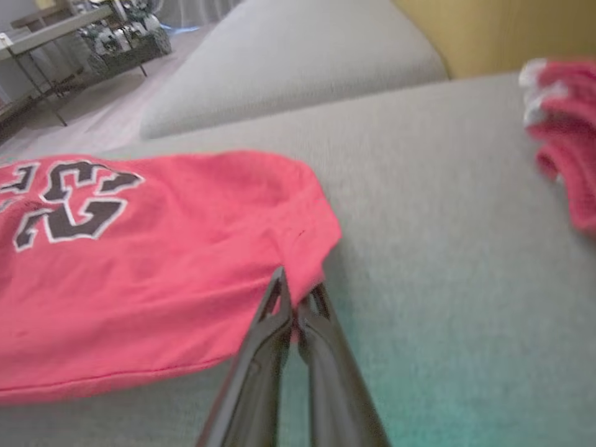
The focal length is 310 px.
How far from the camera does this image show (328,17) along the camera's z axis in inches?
25.89

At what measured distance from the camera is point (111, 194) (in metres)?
0.206

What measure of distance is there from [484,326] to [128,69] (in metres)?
2.813

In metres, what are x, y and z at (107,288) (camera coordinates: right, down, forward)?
(-0.098, 0.034, 0.156)

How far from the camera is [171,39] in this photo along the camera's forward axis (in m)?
2.894

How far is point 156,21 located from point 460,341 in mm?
3256

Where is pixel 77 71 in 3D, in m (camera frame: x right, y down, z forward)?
(-2.015, -1.389, 2.731)

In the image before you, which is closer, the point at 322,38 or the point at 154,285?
the point at 154,285

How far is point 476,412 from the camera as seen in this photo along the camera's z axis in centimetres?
11.4

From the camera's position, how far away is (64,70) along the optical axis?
8.412 feet

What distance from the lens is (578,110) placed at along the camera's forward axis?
0.490 ft

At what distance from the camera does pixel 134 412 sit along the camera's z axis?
140mm

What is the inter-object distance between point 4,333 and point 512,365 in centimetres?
22.9

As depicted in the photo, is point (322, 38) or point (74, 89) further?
point (74, 89)

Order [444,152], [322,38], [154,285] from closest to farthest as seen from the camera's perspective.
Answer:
1. [154,285]
2. [444,152]
3. [322,38]

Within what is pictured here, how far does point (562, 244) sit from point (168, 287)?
19.2 cm

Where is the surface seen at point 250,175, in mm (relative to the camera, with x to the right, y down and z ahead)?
(-31, -31, 203)

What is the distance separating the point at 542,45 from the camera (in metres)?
0.377

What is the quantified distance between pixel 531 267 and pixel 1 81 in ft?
9.374

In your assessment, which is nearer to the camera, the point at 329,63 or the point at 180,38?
the point at 329,63

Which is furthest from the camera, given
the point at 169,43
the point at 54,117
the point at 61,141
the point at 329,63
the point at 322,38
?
the point at 169,43

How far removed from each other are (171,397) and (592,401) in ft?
0.545

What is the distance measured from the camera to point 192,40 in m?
2.674
